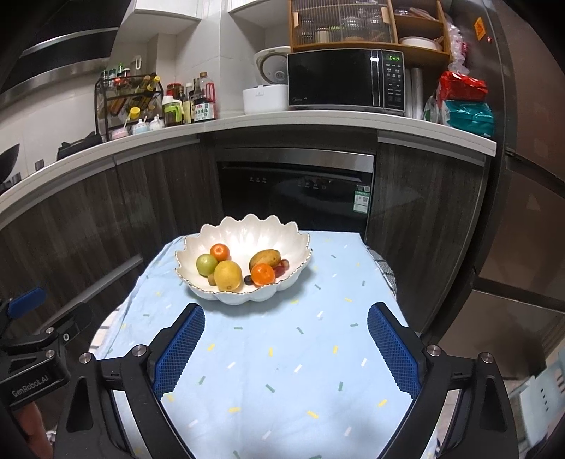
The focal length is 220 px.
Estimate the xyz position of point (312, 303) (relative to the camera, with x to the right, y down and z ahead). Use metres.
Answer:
(0.048, 0.110, 0.387)

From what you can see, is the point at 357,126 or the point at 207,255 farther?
the point at 357,126

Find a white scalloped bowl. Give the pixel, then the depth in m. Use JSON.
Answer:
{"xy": [247, 233], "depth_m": 0.547}

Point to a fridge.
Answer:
[530, 177]

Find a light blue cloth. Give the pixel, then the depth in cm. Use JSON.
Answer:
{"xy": [283, 346], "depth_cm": 30.8}

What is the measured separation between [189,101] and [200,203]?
0.516 metres

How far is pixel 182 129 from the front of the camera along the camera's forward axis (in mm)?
631

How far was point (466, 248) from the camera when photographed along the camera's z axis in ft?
1.582

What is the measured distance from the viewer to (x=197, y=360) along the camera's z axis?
278 mm

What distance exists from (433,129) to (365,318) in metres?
0.456

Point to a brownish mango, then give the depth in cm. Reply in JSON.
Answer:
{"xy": [266, 258], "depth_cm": 44.5}

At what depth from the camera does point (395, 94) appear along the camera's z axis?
0.537 metres

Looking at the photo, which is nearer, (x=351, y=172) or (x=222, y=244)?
(x=222, y=244)

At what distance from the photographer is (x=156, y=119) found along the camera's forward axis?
0.763 meters

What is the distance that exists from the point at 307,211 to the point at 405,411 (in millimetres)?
620

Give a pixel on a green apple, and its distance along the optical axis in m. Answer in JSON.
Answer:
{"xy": [207, 264], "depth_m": 0.428}

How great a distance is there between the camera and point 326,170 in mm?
609

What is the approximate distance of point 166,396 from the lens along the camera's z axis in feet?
0.701

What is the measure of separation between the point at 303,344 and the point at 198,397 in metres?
0.178

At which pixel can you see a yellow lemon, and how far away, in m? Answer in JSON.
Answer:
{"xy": [228, 275], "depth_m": 0.382}

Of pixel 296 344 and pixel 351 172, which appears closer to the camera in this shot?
pixel 296 344

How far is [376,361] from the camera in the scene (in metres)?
0.267

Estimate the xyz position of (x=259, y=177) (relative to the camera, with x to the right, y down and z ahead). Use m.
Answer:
(-0.092, -0.231, 0.736)
